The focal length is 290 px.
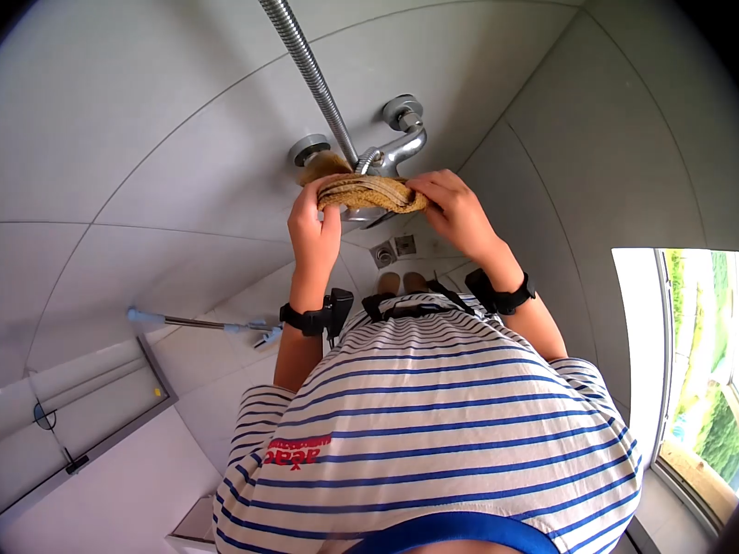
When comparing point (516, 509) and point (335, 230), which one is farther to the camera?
point (335, 230)

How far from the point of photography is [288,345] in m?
0.37

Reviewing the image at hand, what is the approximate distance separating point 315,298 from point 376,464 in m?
0.24

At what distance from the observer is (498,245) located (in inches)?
13.12

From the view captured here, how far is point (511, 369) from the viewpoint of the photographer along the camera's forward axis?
211 millimetres

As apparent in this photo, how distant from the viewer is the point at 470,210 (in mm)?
316

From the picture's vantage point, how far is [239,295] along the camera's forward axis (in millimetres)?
1382

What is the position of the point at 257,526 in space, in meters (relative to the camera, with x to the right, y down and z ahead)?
(-0.077, 0.174, 0.129)

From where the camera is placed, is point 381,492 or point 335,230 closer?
point 381,492

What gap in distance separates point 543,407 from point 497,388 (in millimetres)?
44

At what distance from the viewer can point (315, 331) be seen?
0.38 m

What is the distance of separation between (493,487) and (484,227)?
28.1 cm

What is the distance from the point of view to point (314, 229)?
32.7 cm

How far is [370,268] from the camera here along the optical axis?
1372 mm

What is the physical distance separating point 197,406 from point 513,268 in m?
1.92

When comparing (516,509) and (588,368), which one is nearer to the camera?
(516,509)

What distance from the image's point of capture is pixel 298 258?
35.7 cm

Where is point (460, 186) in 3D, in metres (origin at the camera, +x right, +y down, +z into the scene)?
(0.112, -0.113, 0.328)

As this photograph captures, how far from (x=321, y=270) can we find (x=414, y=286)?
3.367 ft

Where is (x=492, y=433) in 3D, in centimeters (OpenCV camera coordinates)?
(8.8, 10.8, 16.5)

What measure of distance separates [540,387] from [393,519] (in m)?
0.16
